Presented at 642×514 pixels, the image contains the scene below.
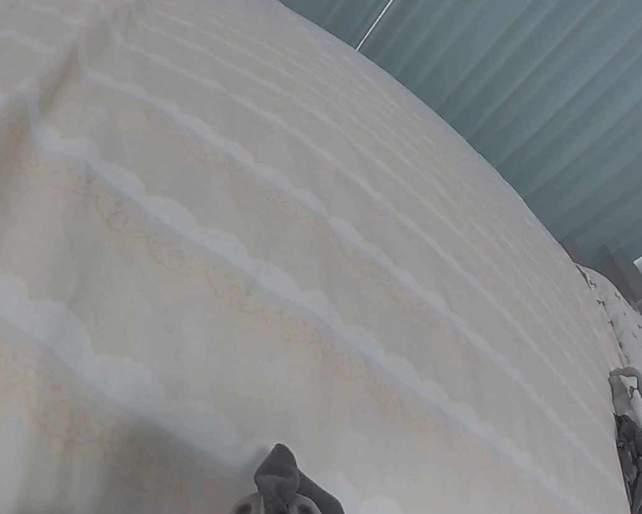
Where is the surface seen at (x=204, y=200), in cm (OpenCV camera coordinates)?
(-5.7, -3.0, 15.8)

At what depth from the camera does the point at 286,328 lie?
13.7 centimetres

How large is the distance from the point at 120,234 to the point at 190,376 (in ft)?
0.21

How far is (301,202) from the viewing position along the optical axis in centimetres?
20.6

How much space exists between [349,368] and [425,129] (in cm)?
64.8

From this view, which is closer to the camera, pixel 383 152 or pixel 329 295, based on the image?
pixel 329 295

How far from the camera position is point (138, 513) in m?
0.06

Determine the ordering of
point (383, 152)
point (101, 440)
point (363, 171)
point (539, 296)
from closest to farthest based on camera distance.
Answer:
point (101, 440), point (363, 171), point (383, 152), point (539, 296)

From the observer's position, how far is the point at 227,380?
10.6cm

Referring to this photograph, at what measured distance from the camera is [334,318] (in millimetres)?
158

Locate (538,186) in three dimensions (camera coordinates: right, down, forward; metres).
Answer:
(1.015, -0.365, 1.409)

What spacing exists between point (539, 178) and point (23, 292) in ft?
5.76

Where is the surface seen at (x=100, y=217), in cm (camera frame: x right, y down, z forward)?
(-8.8, -2.0, 11.5)

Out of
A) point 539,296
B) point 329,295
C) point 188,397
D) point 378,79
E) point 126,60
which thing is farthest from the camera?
point 378,79

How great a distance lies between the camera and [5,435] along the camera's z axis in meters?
0.05

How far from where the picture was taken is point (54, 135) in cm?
12.6

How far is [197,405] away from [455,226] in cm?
34.6

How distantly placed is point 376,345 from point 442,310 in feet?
0.29

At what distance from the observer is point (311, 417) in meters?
0.12

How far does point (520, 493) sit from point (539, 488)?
38 millimetres

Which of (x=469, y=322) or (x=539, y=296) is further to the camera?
(x=539, y=296)

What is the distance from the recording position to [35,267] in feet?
0.28

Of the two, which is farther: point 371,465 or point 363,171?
point 363,171
